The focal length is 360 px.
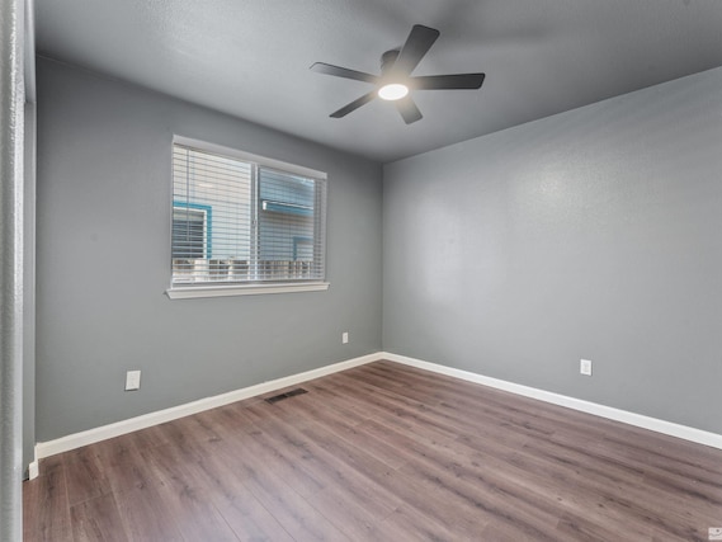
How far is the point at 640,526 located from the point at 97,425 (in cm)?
305

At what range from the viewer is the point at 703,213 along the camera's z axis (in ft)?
7.79

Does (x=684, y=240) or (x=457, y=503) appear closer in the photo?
(x=457, y=503)

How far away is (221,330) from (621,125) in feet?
11.4

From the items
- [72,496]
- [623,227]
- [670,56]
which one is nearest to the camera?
[72,496]

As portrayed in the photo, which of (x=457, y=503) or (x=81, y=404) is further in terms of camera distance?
(x=81, y=404)

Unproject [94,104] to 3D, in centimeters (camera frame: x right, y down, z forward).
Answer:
(-173, -108, 229)

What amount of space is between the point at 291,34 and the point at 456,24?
0.89m

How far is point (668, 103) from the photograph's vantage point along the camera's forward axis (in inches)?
98.2

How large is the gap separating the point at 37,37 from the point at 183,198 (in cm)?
115

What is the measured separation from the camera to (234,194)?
9.93 ft

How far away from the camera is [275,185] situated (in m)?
3.35

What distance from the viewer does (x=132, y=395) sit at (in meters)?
2.45

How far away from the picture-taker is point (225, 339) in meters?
2.94

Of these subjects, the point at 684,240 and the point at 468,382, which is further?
the point at 468,382

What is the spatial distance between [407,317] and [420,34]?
9.80ft

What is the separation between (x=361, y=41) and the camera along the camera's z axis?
2.03 m

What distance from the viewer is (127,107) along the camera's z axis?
7.96ft

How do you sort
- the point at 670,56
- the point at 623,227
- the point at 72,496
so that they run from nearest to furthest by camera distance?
the point at 72,496 < the point at 670,56 < the point at 623,227

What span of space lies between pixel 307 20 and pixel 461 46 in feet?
2.90

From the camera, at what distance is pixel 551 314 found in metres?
3.04

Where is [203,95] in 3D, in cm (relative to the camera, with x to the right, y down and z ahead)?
(-116, -129, 261)

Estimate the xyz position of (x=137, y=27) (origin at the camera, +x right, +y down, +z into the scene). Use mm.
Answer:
(-1196, -1304, 1890)
